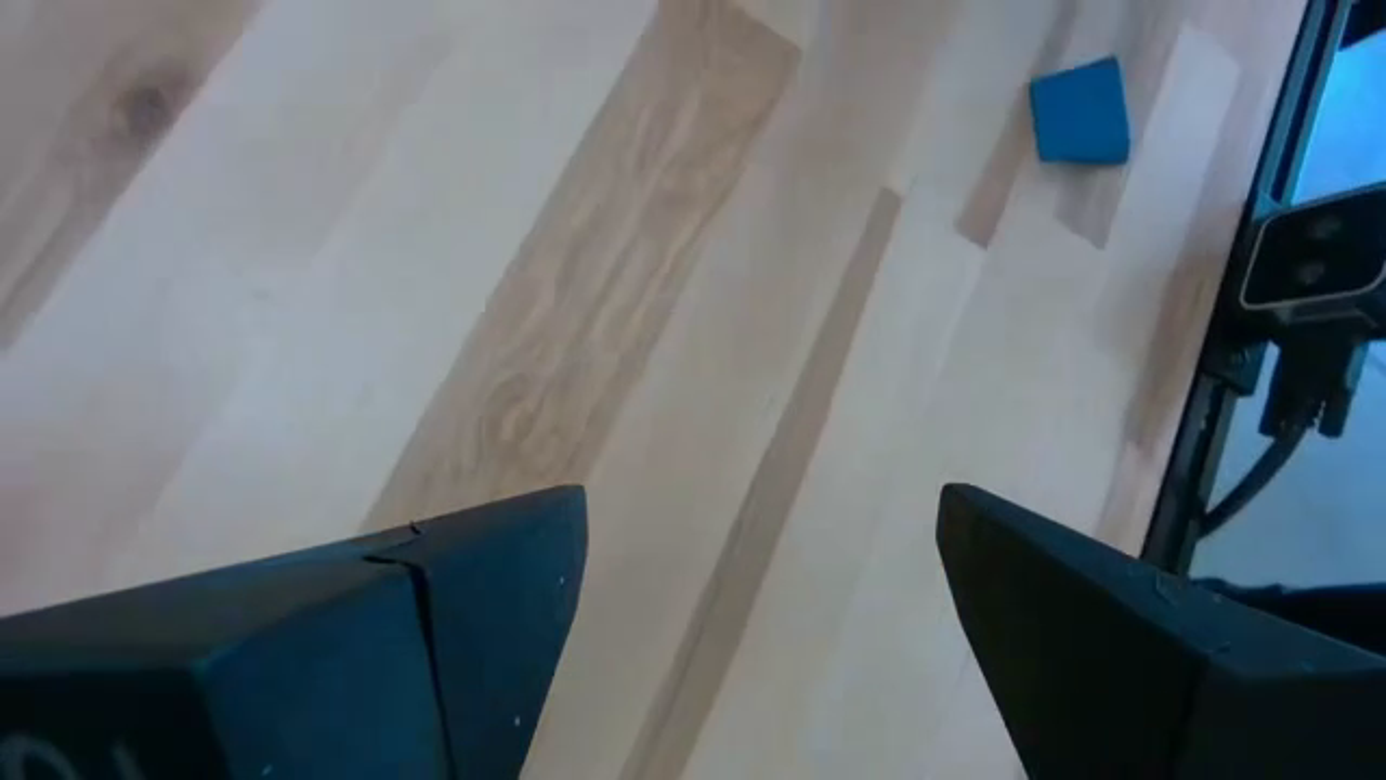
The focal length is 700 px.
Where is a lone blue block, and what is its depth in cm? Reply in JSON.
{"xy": [1081, 113], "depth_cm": 25.0}
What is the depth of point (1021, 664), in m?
0.084
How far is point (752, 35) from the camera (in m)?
0.227
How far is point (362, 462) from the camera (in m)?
0.181
